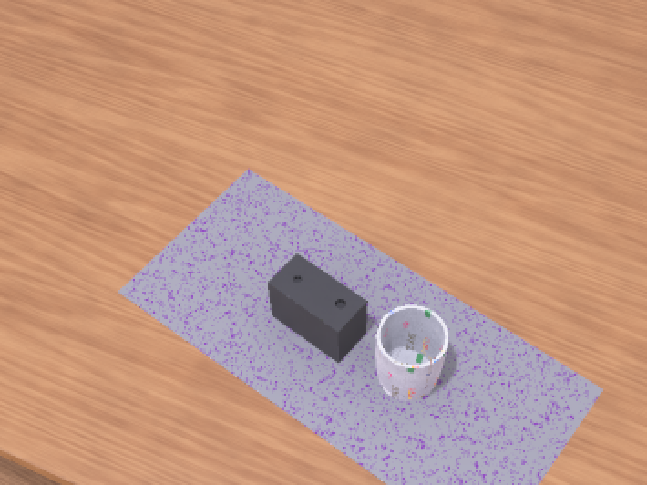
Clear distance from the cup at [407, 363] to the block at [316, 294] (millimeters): 29 mm
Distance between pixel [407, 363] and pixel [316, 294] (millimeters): 121 mm
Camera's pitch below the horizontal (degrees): 55 deg
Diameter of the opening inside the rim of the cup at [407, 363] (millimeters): 62 mm
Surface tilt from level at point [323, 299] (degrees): 0 deg
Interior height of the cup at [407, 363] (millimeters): 78 mm
